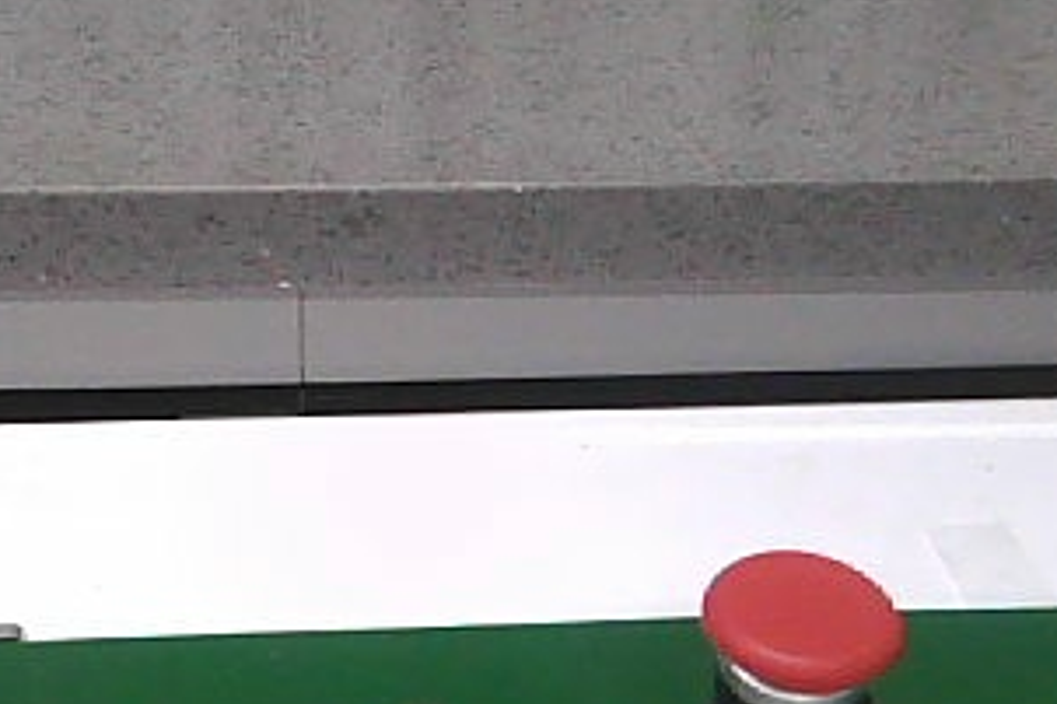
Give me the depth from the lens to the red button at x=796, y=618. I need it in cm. about 34.0cm
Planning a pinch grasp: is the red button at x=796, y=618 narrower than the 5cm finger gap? yes
